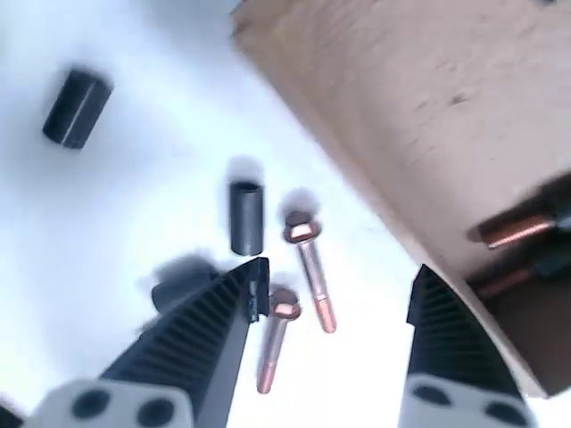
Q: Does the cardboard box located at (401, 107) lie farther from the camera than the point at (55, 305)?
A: no
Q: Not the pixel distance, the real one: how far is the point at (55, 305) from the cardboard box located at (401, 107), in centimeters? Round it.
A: 21 cm
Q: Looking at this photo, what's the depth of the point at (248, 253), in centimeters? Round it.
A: 19 cm
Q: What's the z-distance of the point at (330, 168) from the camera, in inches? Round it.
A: 8 in
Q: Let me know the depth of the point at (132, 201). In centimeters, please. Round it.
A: 20 cm
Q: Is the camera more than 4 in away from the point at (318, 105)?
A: yes
